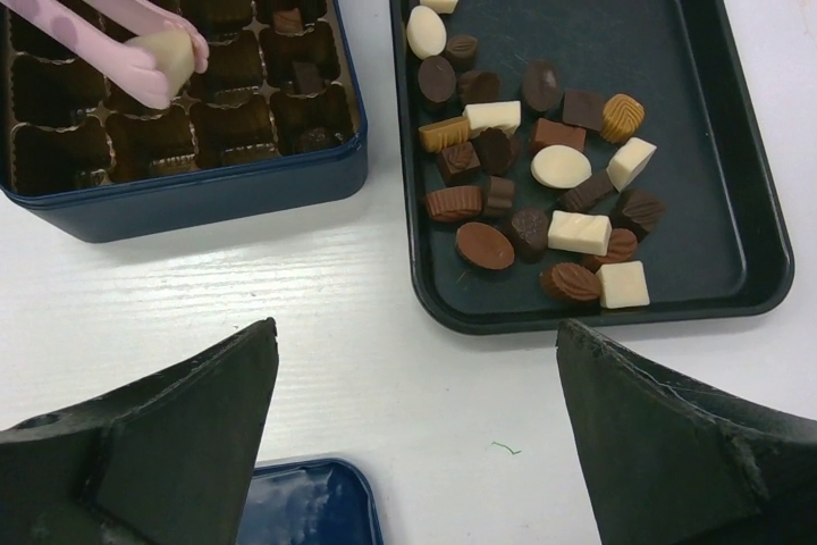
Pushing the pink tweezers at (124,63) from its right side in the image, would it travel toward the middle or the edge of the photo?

The edge.

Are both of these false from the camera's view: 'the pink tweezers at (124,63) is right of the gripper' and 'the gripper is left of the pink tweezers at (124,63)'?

Yes.

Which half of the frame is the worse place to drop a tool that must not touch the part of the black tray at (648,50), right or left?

Right.

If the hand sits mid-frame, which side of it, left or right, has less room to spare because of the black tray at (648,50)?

Right.

